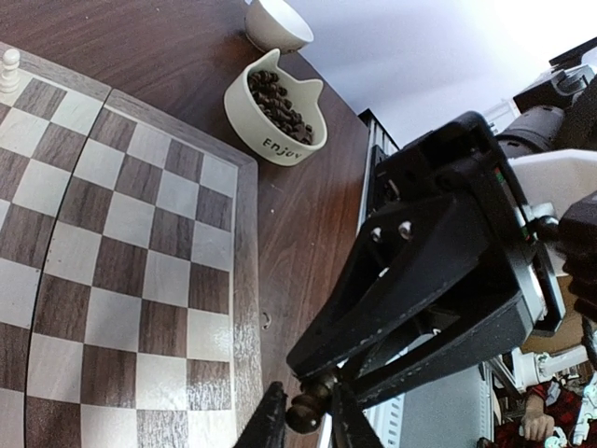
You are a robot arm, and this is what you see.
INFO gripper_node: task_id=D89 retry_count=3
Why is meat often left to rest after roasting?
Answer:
Resting lets the juices settle so the meat stays moist when it is cut.
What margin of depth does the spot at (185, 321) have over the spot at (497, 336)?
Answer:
around 79 millimeters
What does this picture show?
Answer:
A black robot gripper holds a small dark brown item over a wooden table with a chessboard and two pale bowls on it.
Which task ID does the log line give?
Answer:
The task ID is D89.
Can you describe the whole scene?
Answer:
A checkered board with a pale game piece near its edge lies on a dark wooden table. Beyond it are two pale bowls, one with ear-like points, the word "Enjoy" and a pile of dark brown bean-like pieces inside. A black gripper reaches in from the right, and part of a person's hand shows in the lower right corner.
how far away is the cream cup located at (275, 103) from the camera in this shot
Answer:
around 340 millimeters
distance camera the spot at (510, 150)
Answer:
around 120 millimeters
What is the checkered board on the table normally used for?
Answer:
It is normally used for playing chess or similar board games.
